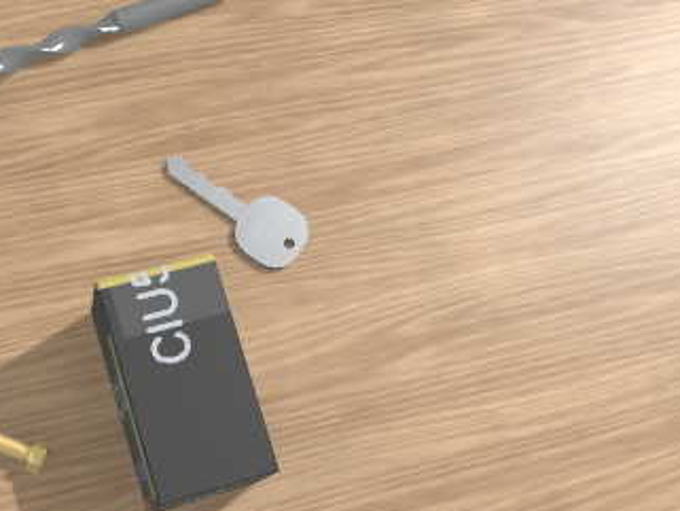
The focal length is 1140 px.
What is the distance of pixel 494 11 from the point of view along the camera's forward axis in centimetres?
46.0

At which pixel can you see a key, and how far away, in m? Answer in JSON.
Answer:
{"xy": [253, 219], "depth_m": 0.409}

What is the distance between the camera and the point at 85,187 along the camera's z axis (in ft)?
1.312

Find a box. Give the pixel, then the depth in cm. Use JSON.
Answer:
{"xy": [181, 382], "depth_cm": 34.6}

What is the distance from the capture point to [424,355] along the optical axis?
0.413 m

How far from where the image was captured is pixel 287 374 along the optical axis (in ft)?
1.309

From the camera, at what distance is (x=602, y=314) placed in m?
0.435

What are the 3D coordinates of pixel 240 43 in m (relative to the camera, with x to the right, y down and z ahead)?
(-0.038, -0.080, 0.430)

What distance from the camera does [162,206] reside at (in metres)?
0.405

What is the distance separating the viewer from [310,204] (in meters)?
0.419

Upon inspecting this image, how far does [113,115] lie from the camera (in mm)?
410
